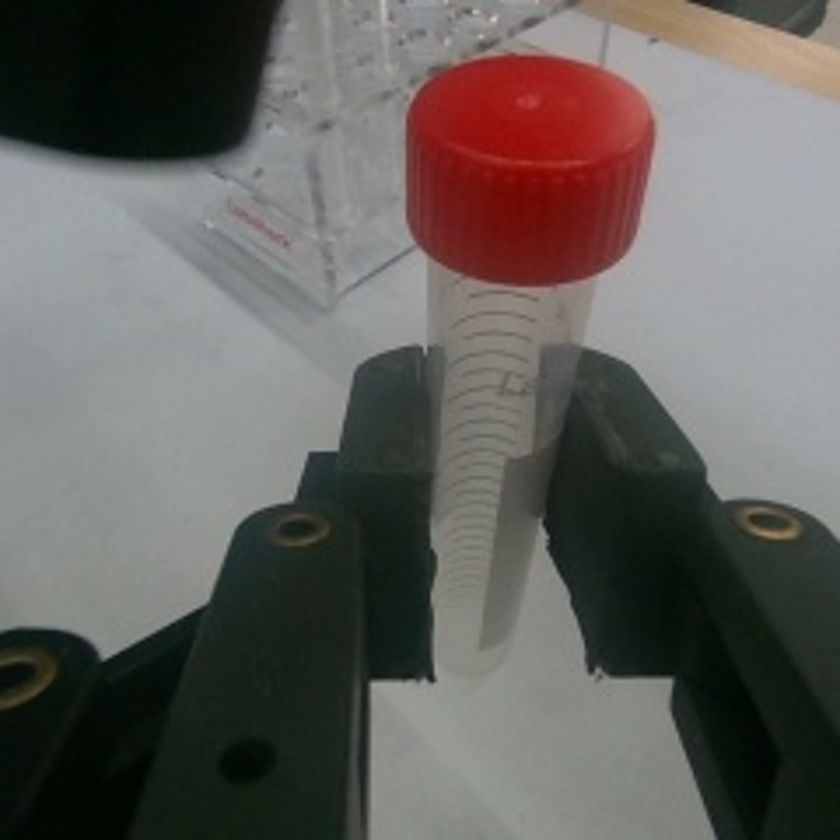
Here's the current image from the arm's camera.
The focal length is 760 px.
The red cap: how wide? Give it in centimetres. Digits only.

2.0

